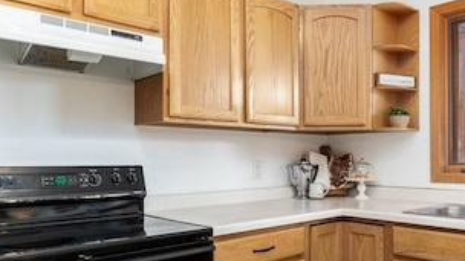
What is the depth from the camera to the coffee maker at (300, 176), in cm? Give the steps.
Edges: (302, 159), (302, 198)
True span parallel to the image plane ≈ 25.8 cm
Span in pixels = 198 - 159 = 39 px
Focal length ≈ 460 px
Distance = focal length × true span / span in pixels = 460 × 25.8 / 39 = 304.3 cm
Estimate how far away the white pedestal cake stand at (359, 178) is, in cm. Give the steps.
Edges: (367, 160), (355, 197)
True span parallel to the image plane ≈ 25.7 cm
Span in pixels = √((367 - 355)² + (197 - 160)²) = 39 px
Distance = focal length × true span / span in pixels = 460 × 25.7 / 39 = 303.1 cm
